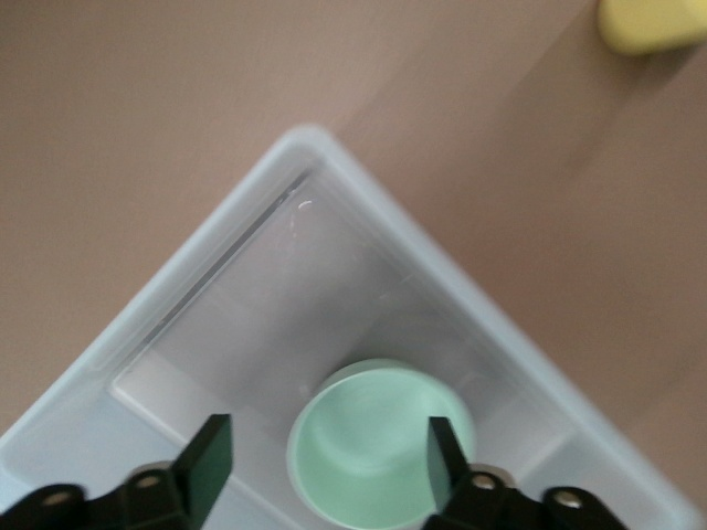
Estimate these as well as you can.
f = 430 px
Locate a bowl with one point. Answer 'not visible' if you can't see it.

370,442

